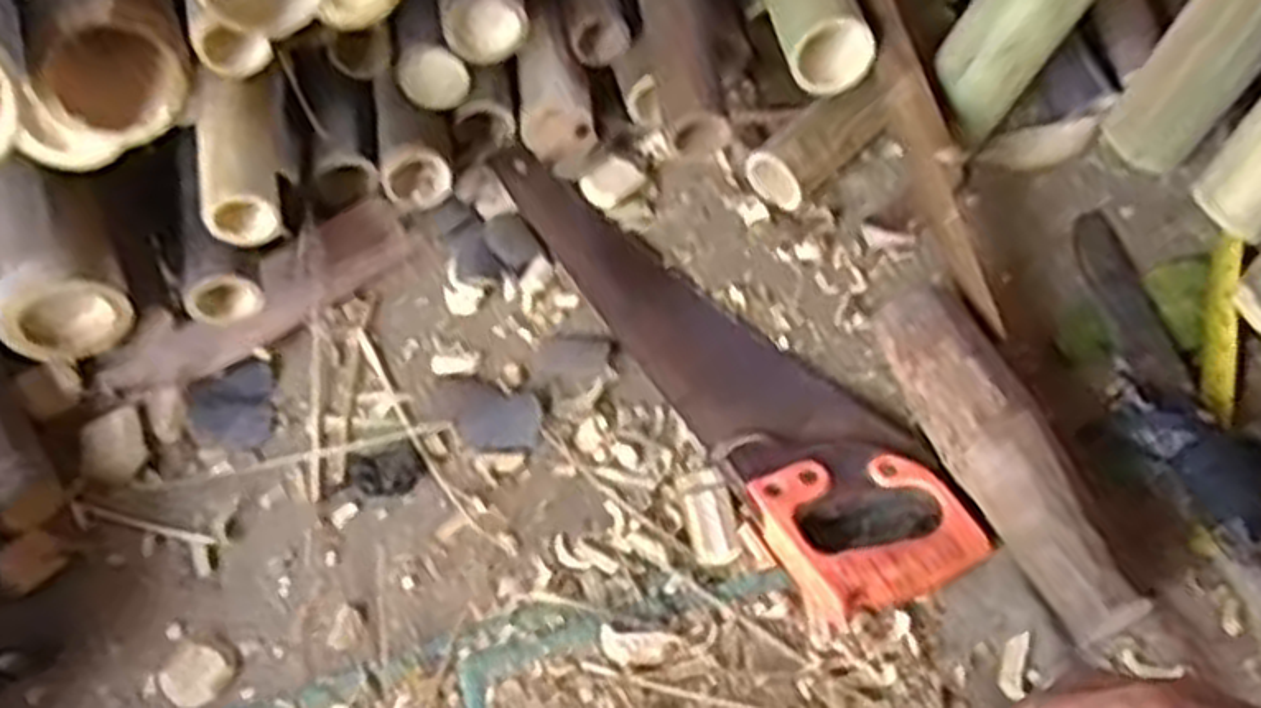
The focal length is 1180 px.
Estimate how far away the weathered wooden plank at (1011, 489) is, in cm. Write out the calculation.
Edge pixels: (899, 296), (1122, 631)
Actual size: about 25.4 cm
Apparent size = sqrt((1122 - 899)^2 + (631 - 296)^2) = 402 px
Distance = focal length * actual size / apparent size = 1180 * 25.4 / 402 = 74.6 cm
